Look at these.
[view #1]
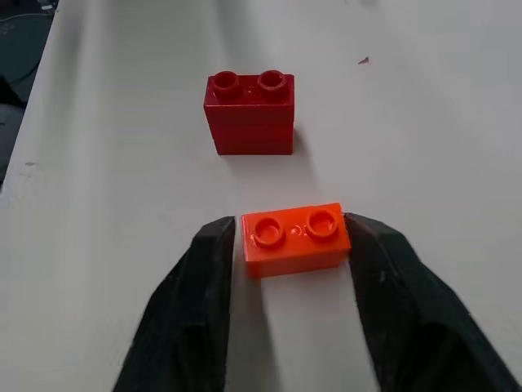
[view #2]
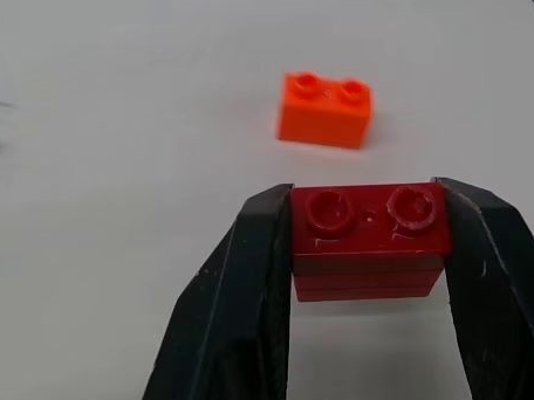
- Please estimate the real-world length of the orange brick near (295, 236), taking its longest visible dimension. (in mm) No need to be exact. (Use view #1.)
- approximately 31 mm
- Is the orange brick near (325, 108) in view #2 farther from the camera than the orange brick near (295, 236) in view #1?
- yep
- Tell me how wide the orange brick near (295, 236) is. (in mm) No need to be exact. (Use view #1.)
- approximately 21 mm
